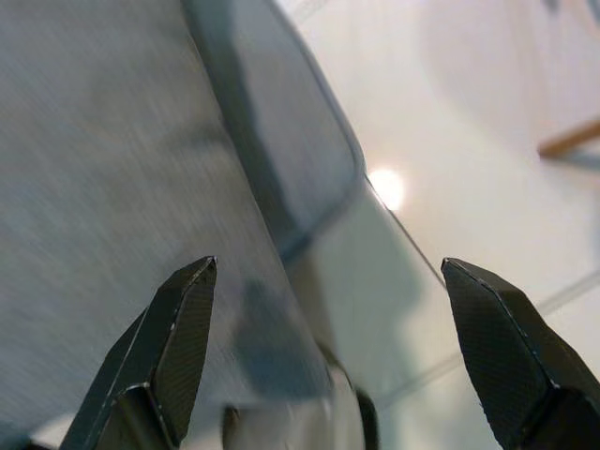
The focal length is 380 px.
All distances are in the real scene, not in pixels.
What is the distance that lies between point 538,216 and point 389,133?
0.240 meters

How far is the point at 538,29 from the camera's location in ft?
1.865

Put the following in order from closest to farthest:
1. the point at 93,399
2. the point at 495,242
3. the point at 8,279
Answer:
1. the point at 93,399
2. the point at 8,279
3. the point at 495,242

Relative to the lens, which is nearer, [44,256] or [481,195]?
[44,256]

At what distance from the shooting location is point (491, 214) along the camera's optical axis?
524 mm

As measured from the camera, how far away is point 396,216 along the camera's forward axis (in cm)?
56.2

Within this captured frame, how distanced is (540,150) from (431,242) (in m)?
0.197

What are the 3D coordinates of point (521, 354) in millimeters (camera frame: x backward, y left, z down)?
(-75, -44, 27)

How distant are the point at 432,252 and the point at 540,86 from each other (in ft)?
0.953

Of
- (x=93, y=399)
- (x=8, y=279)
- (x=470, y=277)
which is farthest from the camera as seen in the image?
(x=8, y=279)

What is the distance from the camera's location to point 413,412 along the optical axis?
52.1cm

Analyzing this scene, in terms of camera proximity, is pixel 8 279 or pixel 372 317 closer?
pixel 8 279

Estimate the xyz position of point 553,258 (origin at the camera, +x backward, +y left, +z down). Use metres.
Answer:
(-0.493, -0.331, 0.050)

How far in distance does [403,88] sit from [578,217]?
1.009ft

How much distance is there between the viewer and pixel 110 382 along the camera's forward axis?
0.068 m

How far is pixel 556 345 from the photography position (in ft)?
0.241

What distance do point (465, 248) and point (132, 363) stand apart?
1.719 feet

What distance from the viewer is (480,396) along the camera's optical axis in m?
0.092

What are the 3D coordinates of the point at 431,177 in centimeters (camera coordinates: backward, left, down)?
(-55.8, -19.3, -6.3)

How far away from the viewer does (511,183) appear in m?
0.524

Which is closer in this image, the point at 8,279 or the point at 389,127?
the point at 8,279

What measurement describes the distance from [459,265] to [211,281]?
2.70 inches

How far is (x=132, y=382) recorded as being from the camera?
2.64 inches
